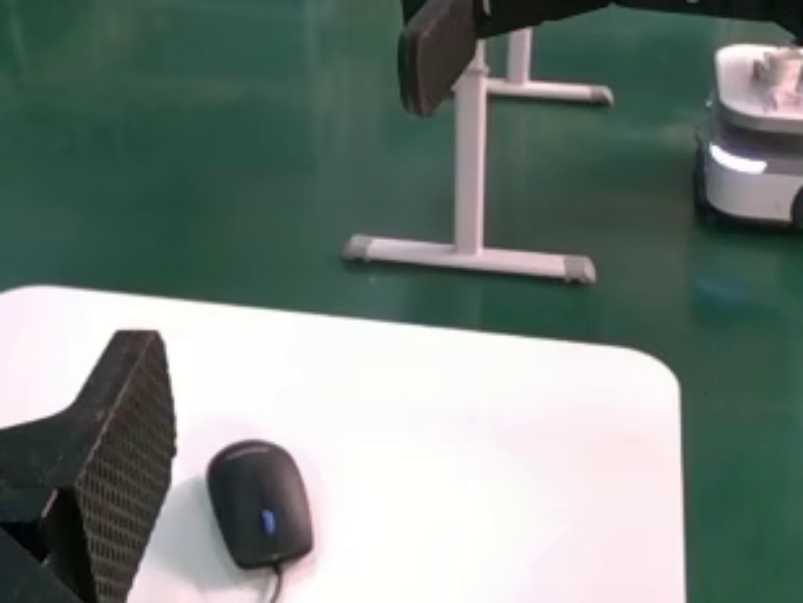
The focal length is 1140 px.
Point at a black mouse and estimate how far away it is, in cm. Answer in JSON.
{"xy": [258, 500], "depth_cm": 70.0}
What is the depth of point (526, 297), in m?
2.35
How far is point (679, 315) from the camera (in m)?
2.30
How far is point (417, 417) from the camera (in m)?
0.83
